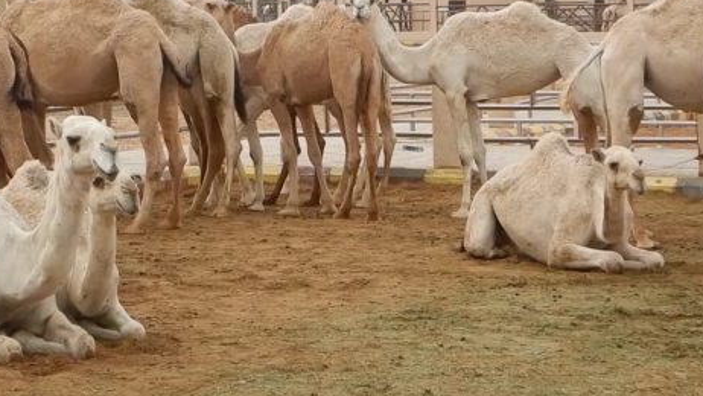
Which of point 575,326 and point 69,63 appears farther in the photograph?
point 69,63

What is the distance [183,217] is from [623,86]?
4.16 meters

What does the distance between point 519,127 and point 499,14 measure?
18.5 ft

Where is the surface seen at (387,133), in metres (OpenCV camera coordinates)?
(0.35, -0.63, 16.12)

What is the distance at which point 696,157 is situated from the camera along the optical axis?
1828 cm

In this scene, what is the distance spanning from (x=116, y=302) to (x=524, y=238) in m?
3.72

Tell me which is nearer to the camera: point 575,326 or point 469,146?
point 575,326

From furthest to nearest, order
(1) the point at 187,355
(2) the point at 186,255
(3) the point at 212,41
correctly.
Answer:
(3) the point at 212,41
(2) the point at 186,255
(1) the point at 187,355

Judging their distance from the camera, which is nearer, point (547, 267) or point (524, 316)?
point (524, 316)

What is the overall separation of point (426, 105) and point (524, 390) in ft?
63.6

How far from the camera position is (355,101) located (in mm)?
14398

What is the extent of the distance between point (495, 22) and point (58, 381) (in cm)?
878

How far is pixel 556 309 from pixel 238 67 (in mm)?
6288

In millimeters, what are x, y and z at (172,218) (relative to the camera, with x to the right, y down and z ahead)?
(-1520, 175, 14009)

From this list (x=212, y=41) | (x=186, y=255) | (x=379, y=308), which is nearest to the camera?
(x=379, y=308)

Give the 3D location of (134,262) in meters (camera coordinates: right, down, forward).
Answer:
(-1.55, 0.46, 11.76)

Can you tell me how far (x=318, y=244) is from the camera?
12.9 metres

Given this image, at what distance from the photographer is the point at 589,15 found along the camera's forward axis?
145 feet

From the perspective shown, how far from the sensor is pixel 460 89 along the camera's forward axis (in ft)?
51.0

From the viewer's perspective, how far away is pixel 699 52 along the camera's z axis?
13404mm

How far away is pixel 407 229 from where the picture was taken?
45.6 ft

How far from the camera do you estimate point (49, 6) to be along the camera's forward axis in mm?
13967

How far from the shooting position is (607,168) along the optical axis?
34.9 feet
